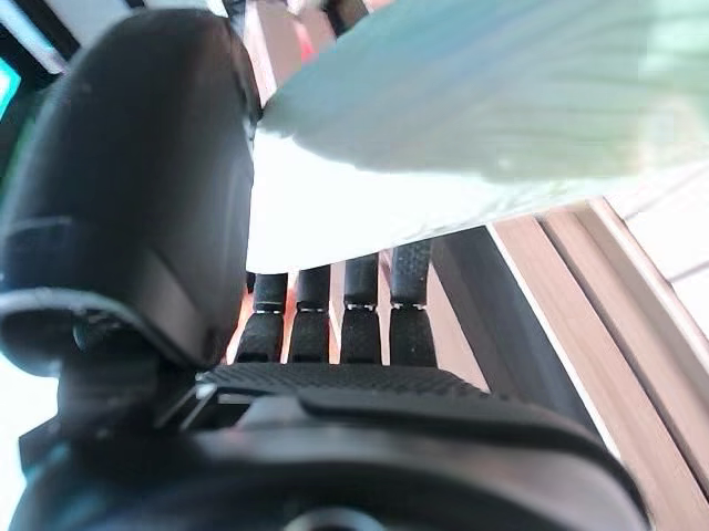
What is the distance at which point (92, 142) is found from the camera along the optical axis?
5.3 centimetres

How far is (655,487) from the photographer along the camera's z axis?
239mm

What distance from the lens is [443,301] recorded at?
0.313 m

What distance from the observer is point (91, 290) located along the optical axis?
0.047 metres
